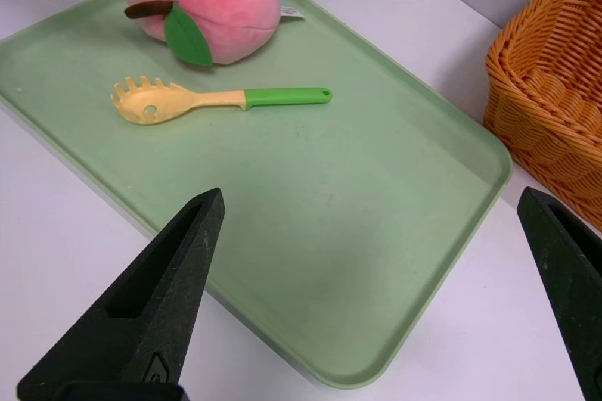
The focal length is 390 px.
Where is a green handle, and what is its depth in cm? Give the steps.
Location: (273, 96)
Opposite edges: (246, 99), (331, 92)
Apparent size = √((331 − 246)² + (99 − 92)²) = 85 px
True size ≈ 7.5 cm
Depth = focal length × true size / apparent size = 390 × 7.5 / 85 = 34.4 cm
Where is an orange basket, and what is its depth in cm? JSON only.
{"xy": [599, 115], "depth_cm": 40.7}
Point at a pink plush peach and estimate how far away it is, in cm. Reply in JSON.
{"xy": [236, 22], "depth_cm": 29.5}
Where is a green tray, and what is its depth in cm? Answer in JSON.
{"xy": [360, 179], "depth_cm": 32.5}
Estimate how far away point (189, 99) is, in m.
0.31
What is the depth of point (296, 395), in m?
0.25
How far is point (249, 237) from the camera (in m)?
0.29
